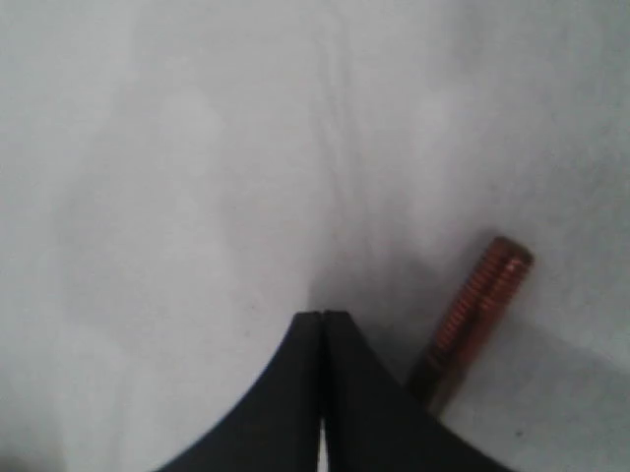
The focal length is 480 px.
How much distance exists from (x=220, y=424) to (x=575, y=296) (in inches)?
3.09

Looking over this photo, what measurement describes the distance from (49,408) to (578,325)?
185 millimetres

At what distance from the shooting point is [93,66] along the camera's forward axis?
6.46 inches

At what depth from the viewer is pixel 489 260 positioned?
0.349 feet

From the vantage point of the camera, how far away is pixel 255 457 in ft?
0.20

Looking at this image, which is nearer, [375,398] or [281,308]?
[375,398]

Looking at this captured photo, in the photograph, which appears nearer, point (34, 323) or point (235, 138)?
point (235, 138)

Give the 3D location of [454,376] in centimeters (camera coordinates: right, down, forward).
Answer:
(3.2, 3.7, 11.2)

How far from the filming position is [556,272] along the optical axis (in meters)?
0.11

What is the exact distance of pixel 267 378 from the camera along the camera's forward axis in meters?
0.09

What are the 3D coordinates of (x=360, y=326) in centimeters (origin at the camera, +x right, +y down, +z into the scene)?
(1.2, 3.0, 12.8)

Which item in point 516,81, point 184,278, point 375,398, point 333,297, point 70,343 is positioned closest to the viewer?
point 375,398

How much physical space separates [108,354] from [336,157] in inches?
4.31

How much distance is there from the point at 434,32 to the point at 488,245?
51 millimetres

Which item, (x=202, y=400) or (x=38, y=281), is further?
(x=38, y=281)

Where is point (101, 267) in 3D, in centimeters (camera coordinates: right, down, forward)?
(-7.4, 1.8, 16.9)

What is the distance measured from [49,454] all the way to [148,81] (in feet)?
0.49

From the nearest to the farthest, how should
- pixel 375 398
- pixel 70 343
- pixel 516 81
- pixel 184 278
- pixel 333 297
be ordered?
pixel 375 398 < pixel 516 81 < pixel 333 297 < pixel 184 278 < pixel 70 343

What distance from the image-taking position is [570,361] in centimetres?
10.7

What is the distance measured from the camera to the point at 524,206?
10.9cm

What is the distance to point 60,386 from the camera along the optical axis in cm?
18.4

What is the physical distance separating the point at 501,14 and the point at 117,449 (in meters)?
0.18

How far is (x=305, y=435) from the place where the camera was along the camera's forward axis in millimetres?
70
